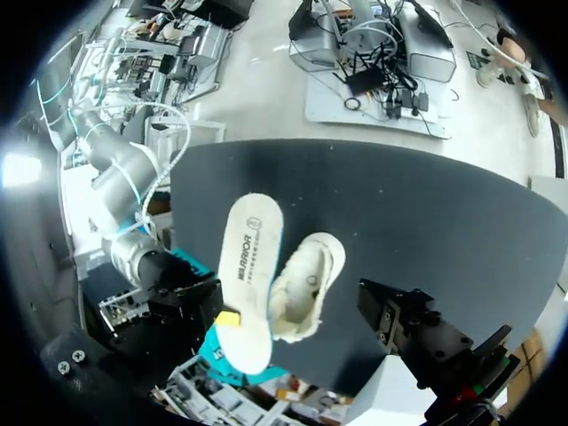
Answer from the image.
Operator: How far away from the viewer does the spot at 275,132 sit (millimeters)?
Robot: 1130 mm
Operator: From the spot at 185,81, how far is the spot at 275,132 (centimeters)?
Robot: 146.0 cm
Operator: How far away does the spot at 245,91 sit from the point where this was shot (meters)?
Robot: 1.195 m
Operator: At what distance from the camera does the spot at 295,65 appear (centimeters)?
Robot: 93.9 cm
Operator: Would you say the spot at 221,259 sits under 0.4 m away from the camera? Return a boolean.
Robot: true
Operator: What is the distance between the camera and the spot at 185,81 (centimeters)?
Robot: 142.6 cm
